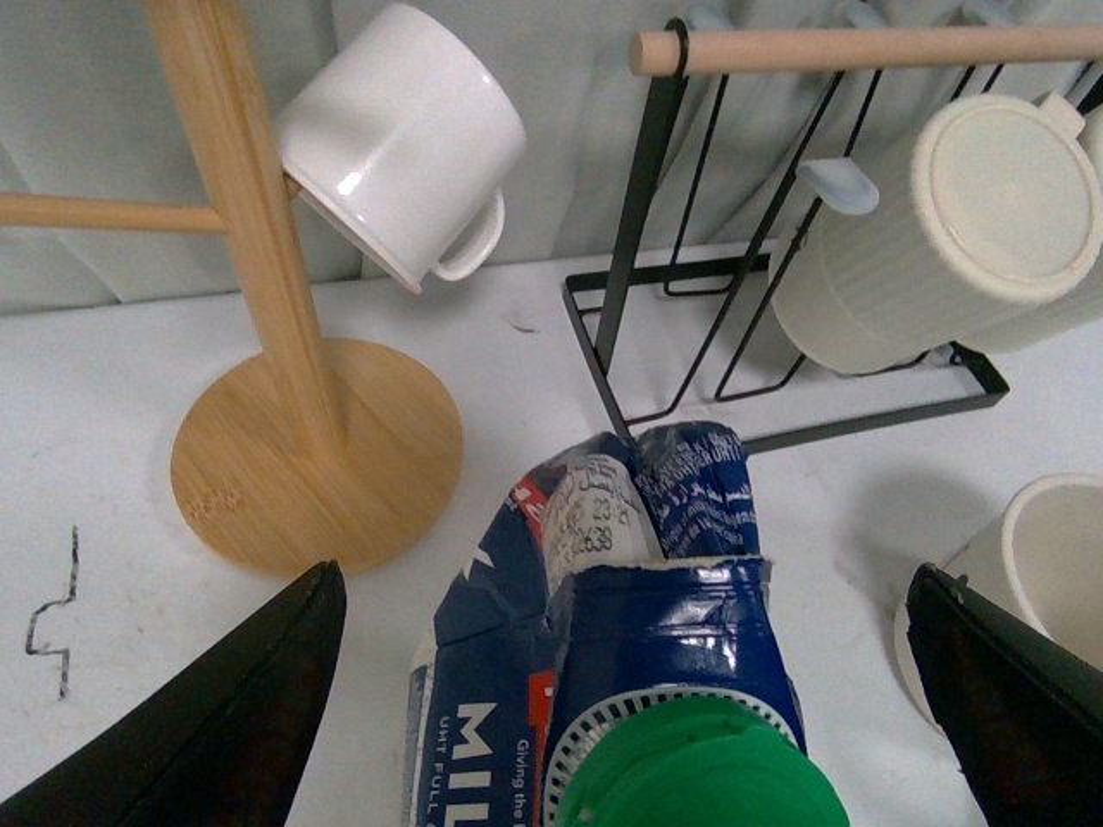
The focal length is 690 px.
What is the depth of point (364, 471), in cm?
30.3
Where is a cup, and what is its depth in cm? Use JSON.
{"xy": [404, 136], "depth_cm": 20.8}
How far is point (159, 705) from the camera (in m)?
0.07
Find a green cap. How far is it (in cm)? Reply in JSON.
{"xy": [695, 762], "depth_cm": 6.3}
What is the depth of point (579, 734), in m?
0.07
